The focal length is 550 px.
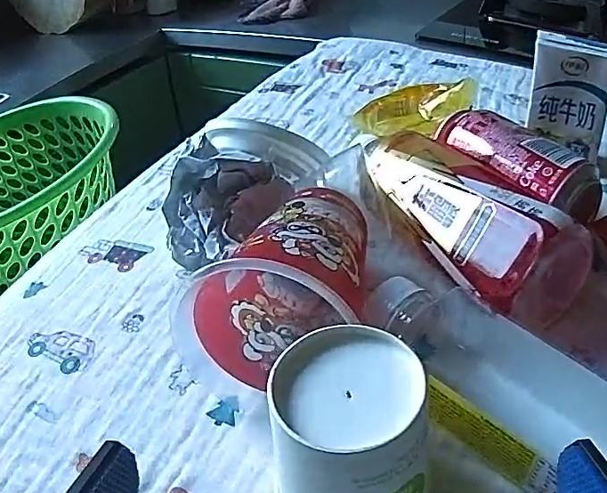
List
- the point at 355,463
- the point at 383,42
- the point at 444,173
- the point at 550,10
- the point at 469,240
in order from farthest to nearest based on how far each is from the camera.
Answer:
the point at 550,10
the point at 383,42
the point at 444,173
the point at 469,240
the point at 355,463

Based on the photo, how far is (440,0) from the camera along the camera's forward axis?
0.919 meters

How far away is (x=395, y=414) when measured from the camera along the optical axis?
16.5 cm

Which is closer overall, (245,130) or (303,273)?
(303,273)

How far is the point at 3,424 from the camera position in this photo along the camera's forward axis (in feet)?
0.872

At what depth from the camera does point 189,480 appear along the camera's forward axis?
23.6 cm

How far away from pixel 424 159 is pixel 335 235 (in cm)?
8.3

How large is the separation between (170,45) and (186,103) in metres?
0.113

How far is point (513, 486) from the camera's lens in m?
0.216

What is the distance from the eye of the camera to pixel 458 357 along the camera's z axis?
27.8cm

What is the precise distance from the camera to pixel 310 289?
0.224 meters

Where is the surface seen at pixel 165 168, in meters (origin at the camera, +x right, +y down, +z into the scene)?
(-0.118, -0.068, 0.458)

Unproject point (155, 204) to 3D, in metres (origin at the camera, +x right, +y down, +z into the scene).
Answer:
(-0.115, -0.034, 0.417)

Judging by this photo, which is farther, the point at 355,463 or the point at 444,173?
the point at 444,173

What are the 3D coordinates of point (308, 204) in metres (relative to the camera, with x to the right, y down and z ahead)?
(0.002, -0.022, 0.290)

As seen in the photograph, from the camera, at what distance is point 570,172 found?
29.7cm

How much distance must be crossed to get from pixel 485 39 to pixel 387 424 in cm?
69.3

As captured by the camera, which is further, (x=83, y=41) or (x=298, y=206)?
(x=83, y=41)

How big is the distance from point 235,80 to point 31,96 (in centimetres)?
33.0

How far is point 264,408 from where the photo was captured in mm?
264

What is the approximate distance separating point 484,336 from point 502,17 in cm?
70.3

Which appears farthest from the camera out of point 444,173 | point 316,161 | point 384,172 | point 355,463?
point 316,161

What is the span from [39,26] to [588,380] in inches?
45.94
